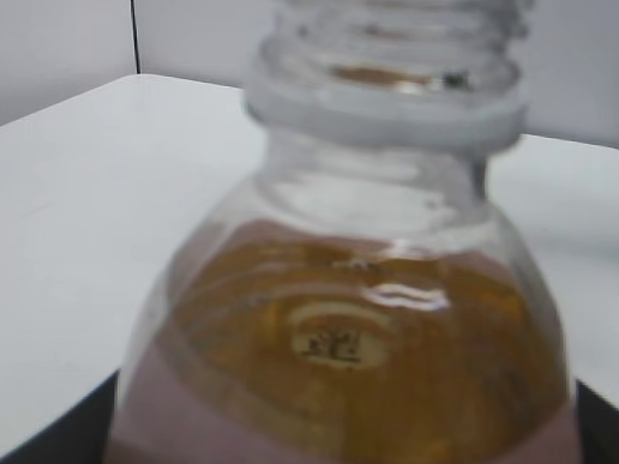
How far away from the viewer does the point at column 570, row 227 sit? about 31cm
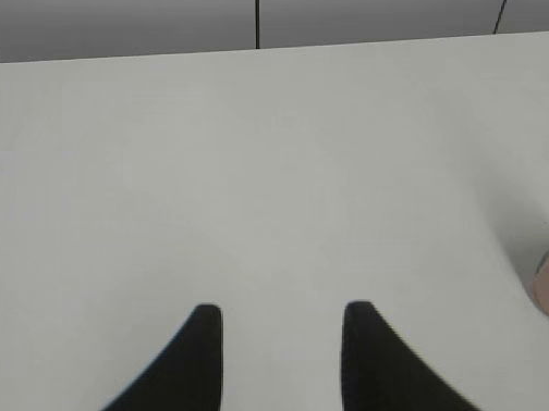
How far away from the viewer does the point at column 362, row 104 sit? about 52cm
